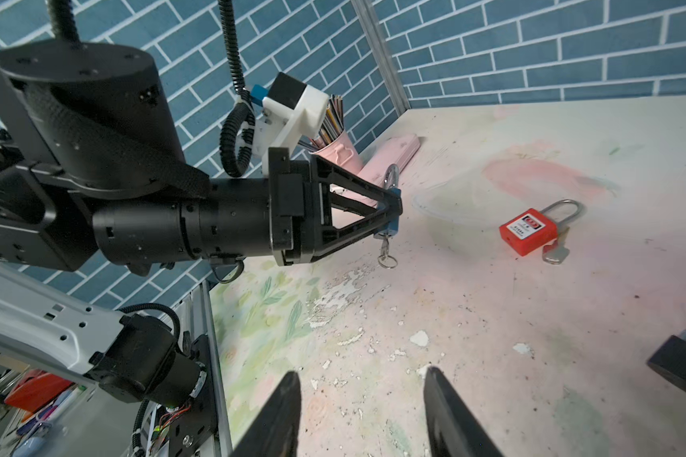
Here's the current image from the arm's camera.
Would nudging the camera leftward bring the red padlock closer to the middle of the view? no
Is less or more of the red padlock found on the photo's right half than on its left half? more
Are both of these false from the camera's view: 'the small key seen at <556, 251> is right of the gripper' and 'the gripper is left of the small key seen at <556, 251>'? no
